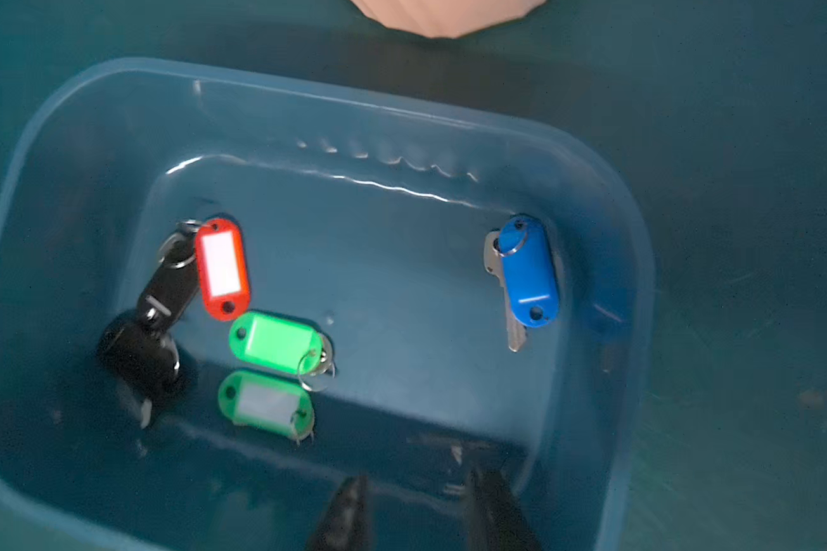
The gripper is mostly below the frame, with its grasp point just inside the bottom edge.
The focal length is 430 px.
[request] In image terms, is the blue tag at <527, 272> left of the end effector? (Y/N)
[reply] N
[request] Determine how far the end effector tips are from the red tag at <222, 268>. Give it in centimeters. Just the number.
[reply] 16.1
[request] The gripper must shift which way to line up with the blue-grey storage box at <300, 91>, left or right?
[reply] left
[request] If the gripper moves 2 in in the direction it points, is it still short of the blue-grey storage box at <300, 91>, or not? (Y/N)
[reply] Y
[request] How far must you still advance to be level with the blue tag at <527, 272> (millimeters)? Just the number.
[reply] 115
